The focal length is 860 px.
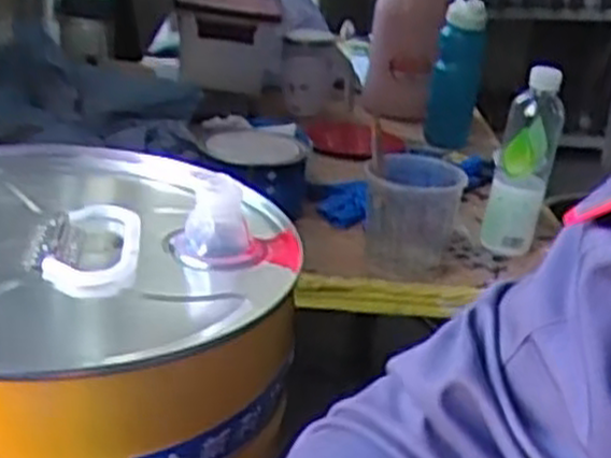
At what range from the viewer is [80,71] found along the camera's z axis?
117.7cm

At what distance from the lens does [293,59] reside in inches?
56.72

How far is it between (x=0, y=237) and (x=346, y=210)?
66.4 centimetres

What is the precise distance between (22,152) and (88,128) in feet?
1.78

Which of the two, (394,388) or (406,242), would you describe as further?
(406,242)

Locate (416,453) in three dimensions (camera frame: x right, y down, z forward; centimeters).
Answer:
(4.1, 8.3, 32.1)

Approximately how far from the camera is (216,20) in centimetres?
151.5

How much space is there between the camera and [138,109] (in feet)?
3.82

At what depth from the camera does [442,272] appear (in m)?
0.94

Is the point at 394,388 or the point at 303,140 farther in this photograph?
the point at 303,140

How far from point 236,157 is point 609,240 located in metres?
0.85

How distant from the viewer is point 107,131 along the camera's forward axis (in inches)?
42.68

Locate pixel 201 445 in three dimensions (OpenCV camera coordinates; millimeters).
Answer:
(-45, 94, 375)

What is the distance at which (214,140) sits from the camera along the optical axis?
1.09 m

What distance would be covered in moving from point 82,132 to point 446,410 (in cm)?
83.8

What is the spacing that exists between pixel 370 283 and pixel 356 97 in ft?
1.89

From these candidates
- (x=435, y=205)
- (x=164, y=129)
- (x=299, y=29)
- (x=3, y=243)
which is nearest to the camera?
(x=3, y=243)

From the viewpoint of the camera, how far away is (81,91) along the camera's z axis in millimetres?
1190

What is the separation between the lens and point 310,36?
1451 mm

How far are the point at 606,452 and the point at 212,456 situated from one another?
174 millimetres

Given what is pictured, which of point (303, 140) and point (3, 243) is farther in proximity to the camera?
point (303, 140)

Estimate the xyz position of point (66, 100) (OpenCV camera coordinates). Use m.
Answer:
(-0.336, -0.180, 1.205)

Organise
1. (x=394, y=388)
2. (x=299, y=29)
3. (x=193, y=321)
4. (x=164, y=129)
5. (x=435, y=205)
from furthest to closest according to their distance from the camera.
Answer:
1. (x=299, y=29)
2. (x=164, y=129)
3. (x=435, y=205)
4. (x=193, y=321)
5. (x=394, y=388)
